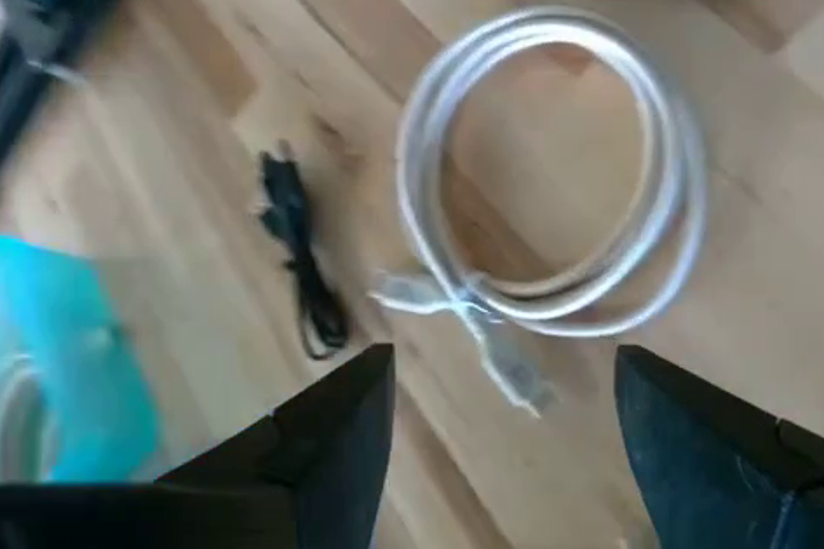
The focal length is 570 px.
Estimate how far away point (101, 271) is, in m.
0.431
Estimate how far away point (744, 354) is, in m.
0.220
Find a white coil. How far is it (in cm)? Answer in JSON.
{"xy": [535, 304], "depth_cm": 24.5}
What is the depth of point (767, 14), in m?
0.227
